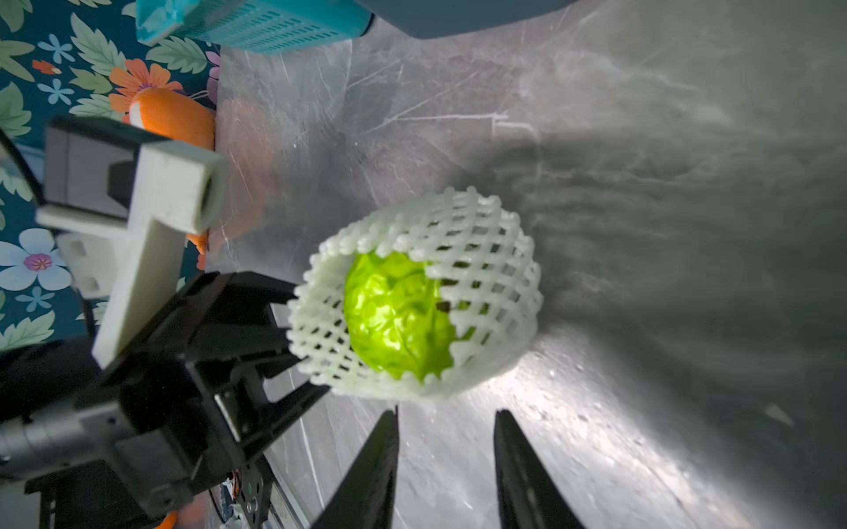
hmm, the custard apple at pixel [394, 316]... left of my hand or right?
left
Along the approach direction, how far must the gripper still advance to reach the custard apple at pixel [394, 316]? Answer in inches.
about 0.8 in
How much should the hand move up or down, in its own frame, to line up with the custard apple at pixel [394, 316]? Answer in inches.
1.0 in up
